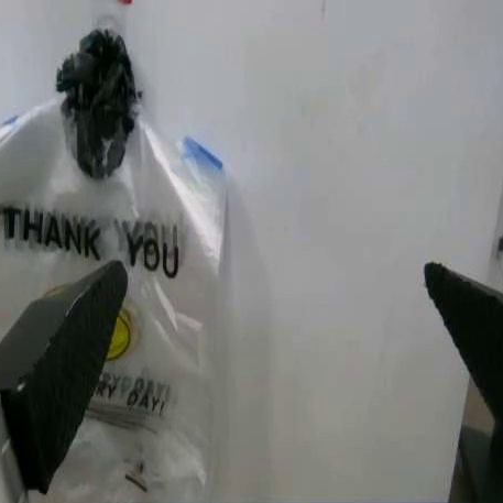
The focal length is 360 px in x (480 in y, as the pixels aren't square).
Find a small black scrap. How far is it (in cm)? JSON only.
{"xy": [97, 79], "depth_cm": 40.8}
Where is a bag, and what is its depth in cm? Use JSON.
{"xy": [31, 225], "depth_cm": 44.3}
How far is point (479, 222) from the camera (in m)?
0.46
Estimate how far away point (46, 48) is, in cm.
44.3
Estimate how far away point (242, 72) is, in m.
0.44
